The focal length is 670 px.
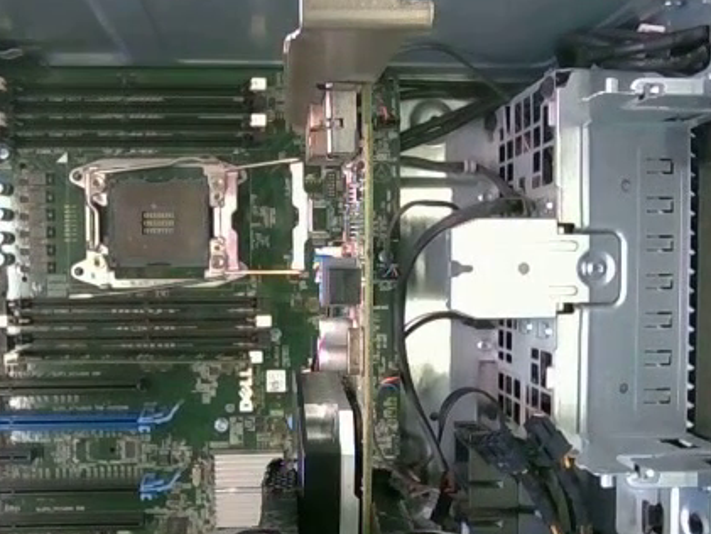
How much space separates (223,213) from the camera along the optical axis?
381mm

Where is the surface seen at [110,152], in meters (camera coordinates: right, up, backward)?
(-0.143, 0.067, -0.380)

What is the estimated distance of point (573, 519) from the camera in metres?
0.328

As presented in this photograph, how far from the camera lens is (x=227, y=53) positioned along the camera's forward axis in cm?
36.8

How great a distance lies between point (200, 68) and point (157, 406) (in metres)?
0.200

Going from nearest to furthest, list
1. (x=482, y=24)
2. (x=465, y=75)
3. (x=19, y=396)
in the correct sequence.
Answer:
(x=482, y=24)
(x=19, y=396)
(x=465, y=75)

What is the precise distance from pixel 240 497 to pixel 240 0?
0.271 m

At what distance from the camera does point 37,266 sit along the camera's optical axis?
1.227ft

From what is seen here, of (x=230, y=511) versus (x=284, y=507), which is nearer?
(x=284, y=507)

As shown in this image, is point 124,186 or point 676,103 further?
point 124,186

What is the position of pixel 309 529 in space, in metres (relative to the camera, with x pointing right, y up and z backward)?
(-0.009, -0.053, -0.132)

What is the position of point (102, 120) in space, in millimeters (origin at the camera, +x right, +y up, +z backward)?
(-147, 85, -378)

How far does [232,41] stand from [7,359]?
212mm

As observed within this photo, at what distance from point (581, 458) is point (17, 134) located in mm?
343

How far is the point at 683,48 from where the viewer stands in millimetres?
305

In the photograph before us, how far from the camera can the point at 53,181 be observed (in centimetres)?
37.5

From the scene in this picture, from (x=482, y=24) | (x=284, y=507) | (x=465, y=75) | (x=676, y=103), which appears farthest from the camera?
(x=465, y=75)

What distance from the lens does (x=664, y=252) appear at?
338 millimetres

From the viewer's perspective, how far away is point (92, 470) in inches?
14.93

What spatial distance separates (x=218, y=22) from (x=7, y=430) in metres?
0.260

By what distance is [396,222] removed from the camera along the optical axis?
0.402 metres

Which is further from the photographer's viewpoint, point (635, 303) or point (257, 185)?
point (257, 185)

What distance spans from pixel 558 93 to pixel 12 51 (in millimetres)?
289
